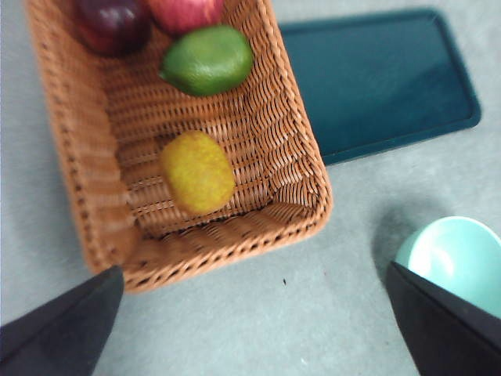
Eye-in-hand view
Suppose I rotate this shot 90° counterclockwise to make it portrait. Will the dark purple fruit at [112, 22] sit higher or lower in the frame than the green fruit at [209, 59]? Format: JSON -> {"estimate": "lower"}
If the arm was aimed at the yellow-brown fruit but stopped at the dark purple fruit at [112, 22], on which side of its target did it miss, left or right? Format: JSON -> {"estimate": "left"}
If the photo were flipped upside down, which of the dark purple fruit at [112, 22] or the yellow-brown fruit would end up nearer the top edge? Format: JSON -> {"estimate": "the yellow-brown fruit"}
